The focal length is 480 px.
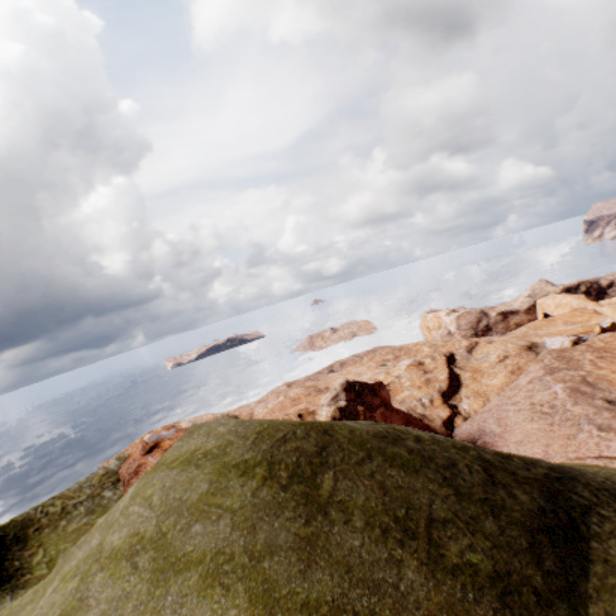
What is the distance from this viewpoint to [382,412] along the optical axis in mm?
35740

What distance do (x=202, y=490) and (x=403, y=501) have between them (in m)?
5.67

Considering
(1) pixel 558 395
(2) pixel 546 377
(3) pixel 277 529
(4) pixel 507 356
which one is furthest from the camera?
(4) pixel 507 356

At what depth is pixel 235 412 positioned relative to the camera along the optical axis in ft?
204

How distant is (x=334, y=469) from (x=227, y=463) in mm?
3216

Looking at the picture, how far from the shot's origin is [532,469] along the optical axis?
17.4 meters

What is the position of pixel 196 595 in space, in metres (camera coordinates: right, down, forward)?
(-2.57, 6.66, 10.69)

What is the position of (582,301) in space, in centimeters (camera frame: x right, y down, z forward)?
(4251, -53, 7489)

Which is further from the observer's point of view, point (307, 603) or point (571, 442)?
point (571, 442)

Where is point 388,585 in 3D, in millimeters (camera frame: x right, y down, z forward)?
(1805, 6316, 10555)

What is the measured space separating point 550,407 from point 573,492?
22090 millimetres

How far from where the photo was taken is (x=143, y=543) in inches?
493

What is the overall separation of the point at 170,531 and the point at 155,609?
2006 mm

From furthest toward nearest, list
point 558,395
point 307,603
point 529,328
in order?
point 529,328, point 558,395, point 307,603

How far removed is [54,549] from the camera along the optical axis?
27.2 meters

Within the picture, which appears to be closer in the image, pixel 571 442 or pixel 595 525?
pixel 595 525

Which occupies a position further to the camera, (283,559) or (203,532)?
(203,532)

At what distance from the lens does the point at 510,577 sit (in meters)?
11.2

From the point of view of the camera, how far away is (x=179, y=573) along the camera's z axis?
11.3 m

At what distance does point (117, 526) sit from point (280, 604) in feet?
21.1

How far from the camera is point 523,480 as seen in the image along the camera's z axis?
16.0 metres

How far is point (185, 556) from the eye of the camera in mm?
11681

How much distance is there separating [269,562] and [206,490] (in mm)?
3193
